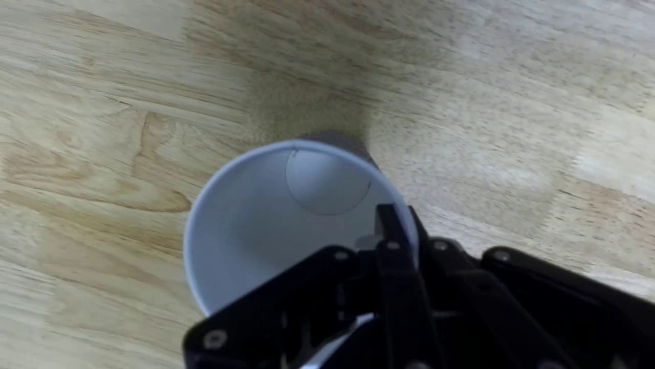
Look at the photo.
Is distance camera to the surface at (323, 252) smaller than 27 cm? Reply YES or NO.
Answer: YES
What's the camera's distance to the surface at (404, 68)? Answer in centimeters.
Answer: 25.2 cm
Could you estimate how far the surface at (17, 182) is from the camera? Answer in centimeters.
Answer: 28.6 cm
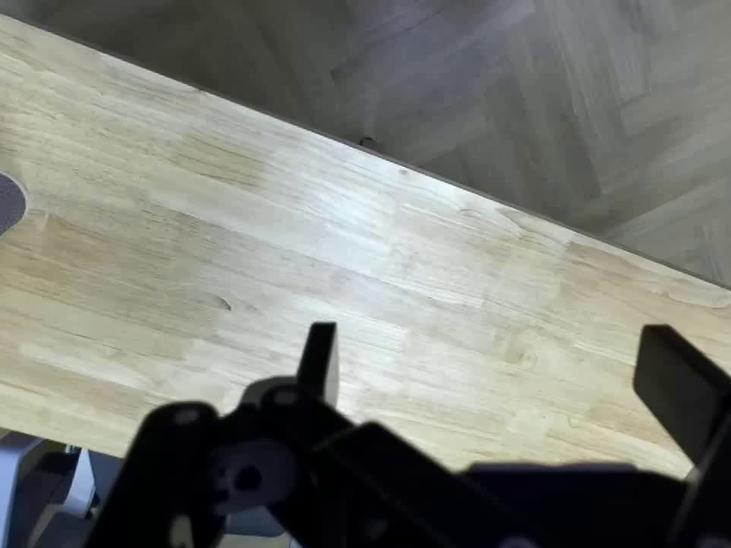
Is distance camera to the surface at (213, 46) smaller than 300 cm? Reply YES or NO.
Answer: YES
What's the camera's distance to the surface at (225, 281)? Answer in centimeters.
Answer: 67.8 cm
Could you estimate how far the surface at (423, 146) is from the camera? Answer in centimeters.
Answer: 129.7 cm
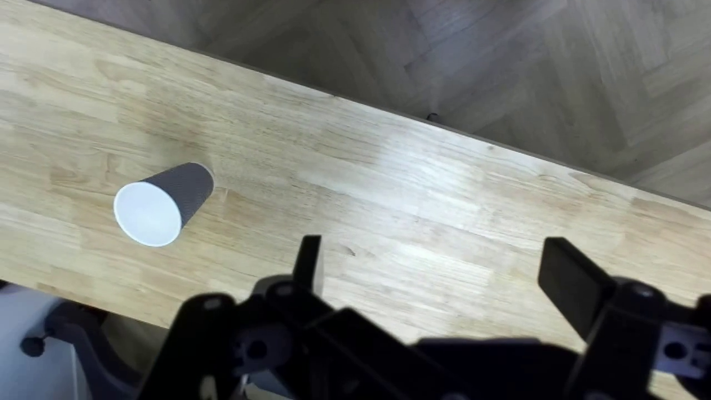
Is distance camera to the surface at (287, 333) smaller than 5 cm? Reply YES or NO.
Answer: NO
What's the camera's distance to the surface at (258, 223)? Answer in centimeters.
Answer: 66.3 cm
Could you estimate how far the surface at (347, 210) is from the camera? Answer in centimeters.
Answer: 63.6 cm
